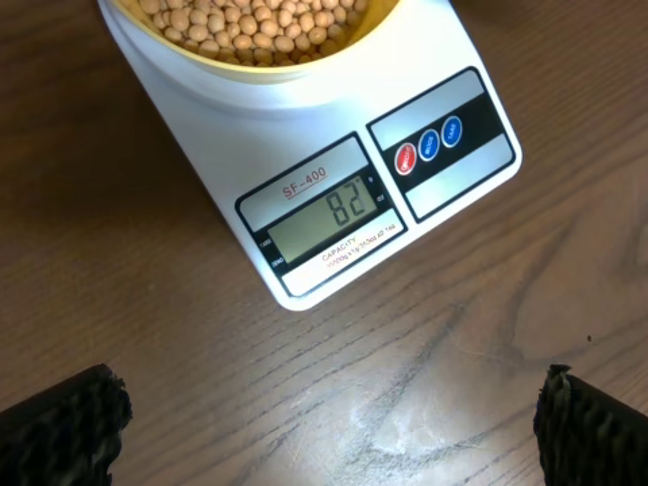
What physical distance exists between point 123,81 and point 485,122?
18.2 cm

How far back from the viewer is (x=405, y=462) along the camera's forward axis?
0.767 feet

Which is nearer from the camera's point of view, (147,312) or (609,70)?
(147,312)

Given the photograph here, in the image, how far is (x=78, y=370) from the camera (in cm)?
20.9

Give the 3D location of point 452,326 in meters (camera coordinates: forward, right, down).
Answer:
(0.240, 0.071, 0.046)

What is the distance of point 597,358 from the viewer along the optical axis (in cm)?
25.5

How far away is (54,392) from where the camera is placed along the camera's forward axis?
0.257 ft

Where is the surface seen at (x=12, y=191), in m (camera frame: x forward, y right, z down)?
(0.206, -0.144, -0.024)

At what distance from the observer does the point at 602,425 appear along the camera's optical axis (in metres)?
0.076

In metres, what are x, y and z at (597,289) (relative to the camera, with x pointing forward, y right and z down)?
(0.256, 0.164, 0.028)

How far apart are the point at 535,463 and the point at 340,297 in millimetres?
151

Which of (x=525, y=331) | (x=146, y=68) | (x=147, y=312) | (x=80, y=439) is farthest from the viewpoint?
(x=525, y=331)

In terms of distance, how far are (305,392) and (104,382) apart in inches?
5.77

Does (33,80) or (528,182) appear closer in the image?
(33,80)

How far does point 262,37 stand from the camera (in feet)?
0.559

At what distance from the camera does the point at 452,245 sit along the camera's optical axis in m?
0.241

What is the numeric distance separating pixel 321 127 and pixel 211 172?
5.5 centimetres

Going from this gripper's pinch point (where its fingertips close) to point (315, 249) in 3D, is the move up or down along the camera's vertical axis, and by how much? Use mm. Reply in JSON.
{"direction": "up", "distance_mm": 31}

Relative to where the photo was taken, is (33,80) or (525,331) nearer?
(33,80)

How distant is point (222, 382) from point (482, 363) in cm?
14.2

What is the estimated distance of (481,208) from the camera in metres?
0.244

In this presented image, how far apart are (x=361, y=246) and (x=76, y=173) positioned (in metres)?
0.140

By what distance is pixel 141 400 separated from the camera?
0.213m

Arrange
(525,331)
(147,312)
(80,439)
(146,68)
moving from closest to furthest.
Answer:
1. (80,439)
2. (146,68)
3. (147,312)
4. (525,331)

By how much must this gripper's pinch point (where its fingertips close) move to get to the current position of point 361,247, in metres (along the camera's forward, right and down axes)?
(0.120, 0.016, -0.032)

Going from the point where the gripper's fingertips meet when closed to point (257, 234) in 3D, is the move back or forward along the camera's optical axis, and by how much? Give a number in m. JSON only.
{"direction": "forward", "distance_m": 0.108}

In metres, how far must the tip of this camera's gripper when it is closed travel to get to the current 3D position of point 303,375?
0.136
